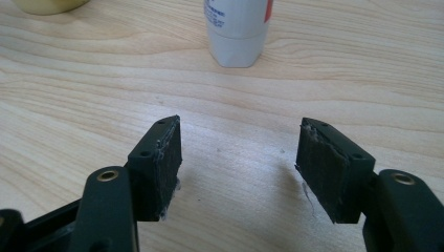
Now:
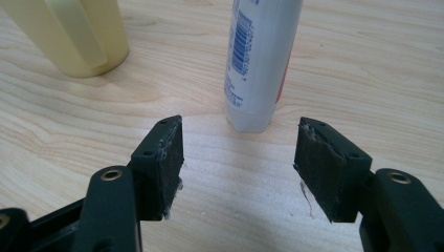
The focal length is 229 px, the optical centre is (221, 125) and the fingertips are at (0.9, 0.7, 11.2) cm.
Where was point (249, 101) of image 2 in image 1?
[232, 17]
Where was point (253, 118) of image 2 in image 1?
[239, 44]
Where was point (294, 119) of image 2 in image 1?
[288, 53]
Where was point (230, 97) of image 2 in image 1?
[210, 14]
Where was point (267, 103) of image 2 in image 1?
[254, 21]
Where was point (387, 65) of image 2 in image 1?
out of view
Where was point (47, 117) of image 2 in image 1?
[2, 55]
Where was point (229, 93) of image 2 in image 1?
[209, 10]
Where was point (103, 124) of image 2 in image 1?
[68, 62]
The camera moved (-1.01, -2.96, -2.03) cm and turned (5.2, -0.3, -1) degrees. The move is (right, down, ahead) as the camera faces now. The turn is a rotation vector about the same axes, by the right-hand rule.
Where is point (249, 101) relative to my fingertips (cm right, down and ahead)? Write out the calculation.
Match in image 1: (232, 17)
Lens distortion: small
Without the rotation = (232, 17) rotated by (-5.2, 0.3, 1) degrees = (234, 42)
Parallax in y = 42 - 101 = -59 px
Pixels from centre = 42 - 125 = -83 px
Depth = (focal length · move down - pixels from centre · move ahead) / parallax = (229 · (-2.96) - (-83) · (-2.03)) / (-59) = (-677.84 - 168.49) / (-59) = -846.33 / (-59) = 14.3 cm
Right of the camera = (x - centre x) · depth / focal length = (249 - 221) · 14.3 / 229 = 1.7 cm
Down from the camera = (y - centre y) · depth / focal length = (101 - 125) · 14.3 / 229 = -1.5 cm
Offset = (right, down, depth) - fingertips = (1.7, -1.5, 14.3) - (0.9, 0.7, 11.2) = (0.8, -2.2, 3.1) cm
Would closing now pinch that exact spot? no
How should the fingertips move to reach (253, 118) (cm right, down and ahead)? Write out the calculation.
Match in image 1: (239, 44)
Lens distortion: small
Without the rotation = (239, 44) rotated by (-5.2, 0.3, 1) degrees = (241, 67)
Parallax in y = 67 - 118 = -51 px
Pixels from centre = 67 - 125 = -58 px
Depth = (focal length · move down - pixels from centre · move ahead) / parallax = (229 · (-2.96) - (-58) · (-2.03)) / (-51) = (-677.84 - 117.74) / (-51) = -795.58 / (-51) = 15.6 cm
Right of the camera = (x - centre x) · depth / focal length = (253 - 221) · 15.6 / 229 = 2.2 cm
Down from the camera = (y - centre y) · depth / focal length = (118 - 125) · 15.6 / 229 = -0.5 cm
Offset = (right, down, depth) - fingertips = (2.2, -0.5, 15.6) - (0.9, 0.7, 11.2) = (1.3, -1.2, 4.4) cm
Would closing now pinch that exact spot? no
